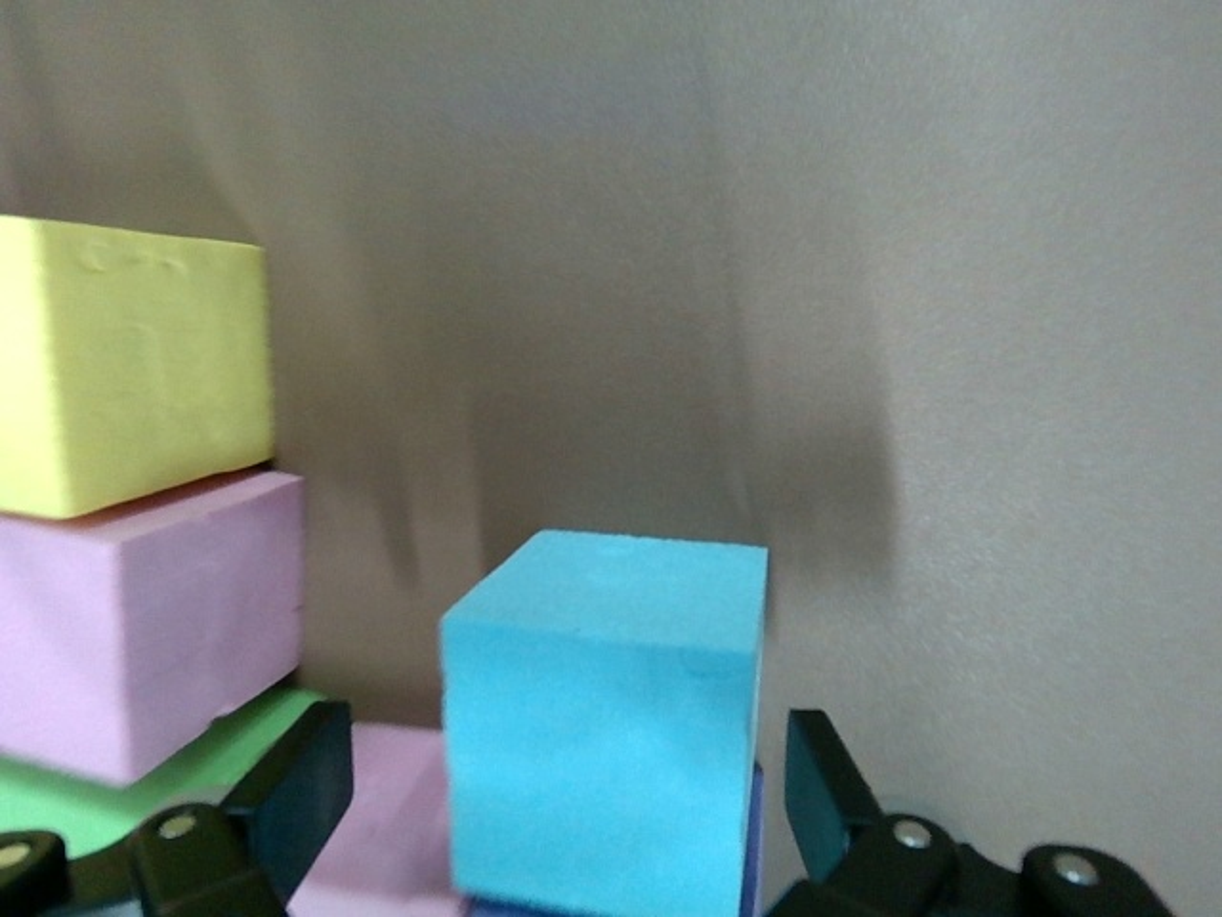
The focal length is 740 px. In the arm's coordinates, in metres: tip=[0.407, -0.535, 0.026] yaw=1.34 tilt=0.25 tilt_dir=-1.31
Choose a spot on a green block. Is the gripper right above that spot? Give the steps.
Green block: at (90, 812)
Where the gripper would land: (570, 746)
Gap right in the image ≈ -0.110 m
Gap up in the image ≈ -0.017 m
Image right, in the arm's axes = (cos(yaw), sin(yaw)) = (cos(1.34), sin(1.34)) = (0.229, 0.973)
Image up, in the arm's axes = (-sin(yaw), cos(yaw)) = (-0.973, 0.229)
Move = gap right · image right + gap up · image up = -0.110 · (0.229, 0.973) + (-0.017) · (-0.973, 0.229) = (-0.009, -0.111) m
Goal = tip + move = (0.407, -0.535) + (-0.009, -0.111) = (0.398, -0.646) m
Length of the move = √((-0.009)² + (-0.111)²) = 0.111 m
Lined up (within 0.02 m)? 0.111 ≥ 0.02, so no
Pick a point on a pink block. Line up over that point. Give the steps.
Pink block: at (149, 612)
Where the gripper would land: (570, 746)
Gap right in the image ≈ -0.090 m
Gap up in the image ≈ 0.032 m
Image right, in the arm's axes = (cos(yaw), sin(yaw)) = (cos(1.34), sin(1.34)) = (0.229, 0.973)
Image up, in the arm's axes = (-sin(yaw), cos(yaw)) = (-0.973, 0.229)
Move = gap right · image right + gap up · image up = -0.090 · (0.229, 0.973) + 0.032 · (-0.973, 0.229) = (-0.052, -0.080) m
Goal = tip + move = (0.407, -0.535) + (-0.052, -0.080) = (0.355, -0.615) m
Length of the move = √((-0.052)² + (-0.080)²) = 0.095 m
Lined up already (within 0.02 m)? 0.095 ≥ 0.02, so no
